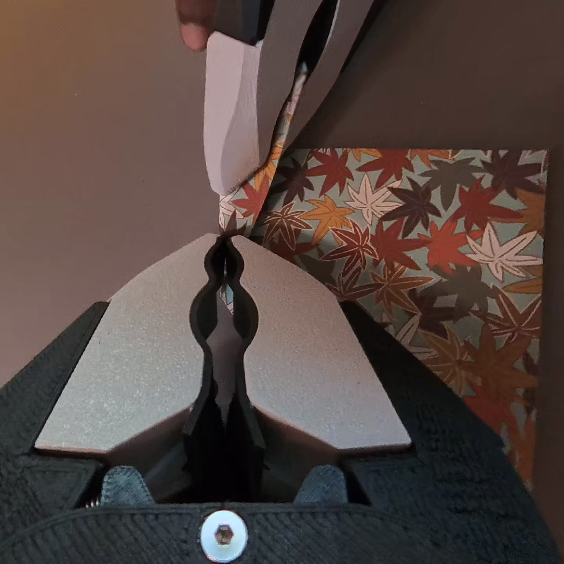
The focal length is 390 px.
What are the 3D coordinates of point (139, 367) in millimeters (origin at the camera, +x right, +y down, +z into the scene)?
(-29, 17, 75)

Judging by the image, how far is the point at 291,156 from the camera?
149mm

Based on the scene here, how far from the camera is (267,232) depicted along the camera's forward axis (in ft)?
0.48

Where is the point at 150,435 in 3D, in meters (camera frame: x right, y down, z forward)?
(-0.023, 0.026, 0.064)

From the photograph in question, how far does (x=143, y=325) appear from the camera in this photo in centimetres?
8.5

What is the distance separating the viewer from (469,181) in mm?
137

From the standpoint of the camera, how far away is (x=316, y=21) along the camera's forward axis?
0.395ft

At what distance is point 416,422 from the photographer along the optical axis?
0.07 metres

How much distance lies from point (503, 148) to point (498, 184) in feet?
0.04

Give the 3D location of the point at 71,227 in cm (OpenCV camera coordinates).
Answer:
(-9.6, -2.5, 16.2)

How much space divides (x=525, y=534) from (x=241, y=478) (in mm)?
88

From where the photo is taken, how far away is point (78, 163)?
0.554ft

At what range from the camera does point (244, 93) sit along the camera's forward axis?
0.341ft

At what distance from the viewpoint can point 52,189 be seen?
0.553 feet
